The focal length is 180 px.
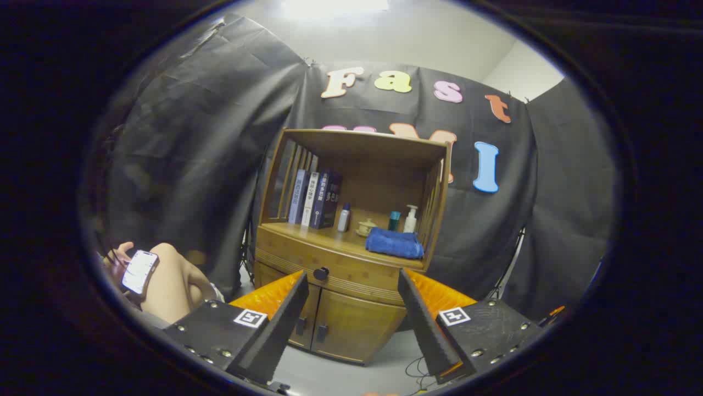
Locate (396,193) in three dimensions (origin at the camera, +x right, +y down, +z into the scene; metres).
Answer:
(0.193, -0.061, 0.814)

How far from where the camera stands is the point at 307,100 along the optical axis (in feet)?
3.090

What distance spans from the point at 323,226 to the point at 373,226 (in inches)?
8.35

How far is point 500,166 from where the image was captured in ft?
2.355

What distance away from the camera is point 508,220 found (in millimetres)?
709

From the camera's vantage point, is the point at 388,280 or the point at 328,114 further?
the point at 328,114

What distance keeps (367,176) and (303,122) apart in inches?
22.07

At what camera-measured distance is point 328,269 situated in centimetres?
48.4

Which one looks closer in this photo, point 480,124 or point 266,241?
point 266,241

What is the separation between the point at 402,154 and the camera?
0.609m

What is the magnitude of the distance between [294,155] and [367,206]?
1.381 ft

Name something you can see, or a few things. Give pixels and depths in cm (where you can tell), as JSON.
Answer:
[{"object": "countertop", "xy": [323, 237]}, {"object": "wooden cabinet", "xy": [351, 308], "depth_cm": 46.7}, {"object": "drawer", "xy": [328, 270], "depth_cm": 48.5}, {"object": "small cup", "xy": [367, 226]}, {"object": "phone", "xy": [139, 270]}, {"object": "folded blue towel", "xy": [394, 243], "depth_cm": 50.7}]

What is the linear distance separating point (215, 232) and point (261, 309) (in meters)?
0.924

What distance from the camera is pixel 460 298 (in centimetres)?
8.5

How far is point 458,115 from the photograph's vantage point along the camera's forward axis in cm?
75.6

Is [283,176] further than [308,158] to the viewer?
Yes

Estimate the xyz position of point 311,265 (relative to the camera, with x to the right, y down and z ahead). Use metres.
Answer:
(-0.131, 0.204, 0.497)

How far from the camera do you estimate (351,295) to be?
1.534 feet
